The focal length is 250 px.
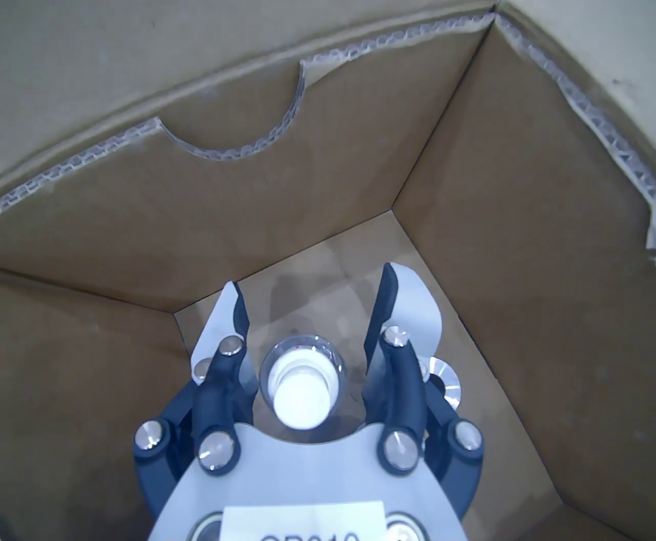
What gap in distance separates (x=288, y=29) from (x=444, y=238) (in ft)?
0.521

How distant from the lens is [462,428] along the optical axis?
0.212ft

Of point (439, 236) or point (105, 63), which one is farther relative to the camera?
point (439, 236)

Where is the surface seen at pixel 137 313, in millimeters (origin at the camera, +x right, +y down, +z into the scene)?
(-120, 28, 162)

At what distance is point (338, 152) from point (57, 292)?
14.9 centimetres

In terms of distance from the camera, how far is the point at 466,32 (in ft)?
0.293

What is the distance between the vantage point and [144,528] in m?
0.094

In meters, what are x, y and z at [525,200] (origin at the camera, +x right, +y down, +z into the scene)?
(0.100, -0.034, 0.114)

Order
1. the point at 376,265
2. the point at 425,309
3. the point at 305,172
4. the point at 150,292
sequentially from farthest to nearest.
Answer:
the point at 376,265, the point at 150,292, the point at 305,172, the point at 425,309

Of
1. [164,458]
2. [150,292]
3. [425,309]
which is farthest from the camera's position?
[150,292]

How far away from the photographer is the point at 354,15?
76 millimetres

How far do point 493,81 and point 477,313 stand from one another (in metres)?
0.149

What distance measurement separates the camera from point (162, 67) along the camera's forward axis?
6.8 cm

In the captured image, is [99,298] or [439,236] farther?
[439,236]

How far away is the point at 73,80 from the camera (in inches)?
2.43

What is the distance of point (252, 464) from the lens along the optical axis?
5.4 centimetres

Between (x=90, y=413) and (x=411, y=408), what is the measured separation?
12.7 cm

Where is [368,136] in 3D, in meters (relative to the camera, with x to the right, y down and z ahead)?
(0.025, -0.068, 0.124)

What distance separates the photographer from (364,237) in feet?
0.723

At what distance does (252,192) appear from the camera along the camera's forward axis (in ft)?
0.404

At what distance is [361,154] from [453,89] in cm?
5.6

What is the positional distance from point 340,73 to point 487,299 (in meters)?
0.165

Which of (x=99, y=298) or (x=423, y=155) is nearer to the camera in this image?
(x=99, y=298)
